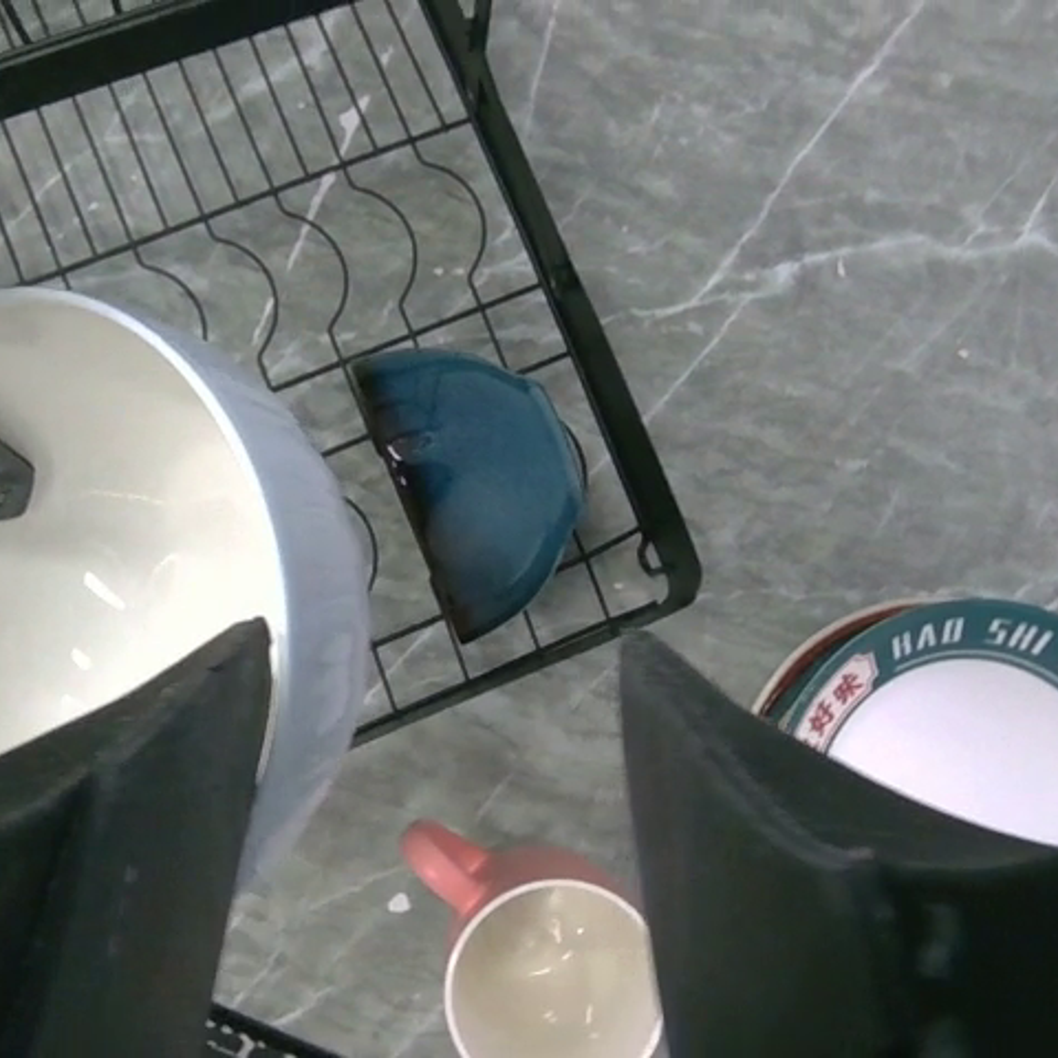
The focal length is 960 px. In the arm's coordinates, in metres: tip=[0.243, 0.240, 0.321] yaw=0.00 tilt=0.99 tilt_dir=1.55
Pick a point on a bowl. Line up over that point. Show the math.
Bowl: at (34, 574)
Going straight down, the gripper lands at: (451, 641)
Error right in the image ≈ -0.090 m
Error up in the image ≈ 0.015 m
Image right, in the arm's axes = (cos(yaw), sin(yaw)) = (cos(0.00), sin(0.00)) = (1.000, 0.000)
Image up, in the arm's axes = (-sin(yaw), cos(yaw)) = (0.000, 1.000)
Move = error right × image right + error up × image up = -0.090 × (1.000, 0.000) + 0.015 × (0.000, 1.000) = (-0.090, 0.015) m
Goal = tip + move = (0.243, 0.240) + (-0.090, 0.015) = (0.153, 0.255) m
Length of the move = √((-0.090)² + 0.015²) = 0.091 m
Already lined up (within 0.02 m)? 0.091 ≥ 0.02, so no
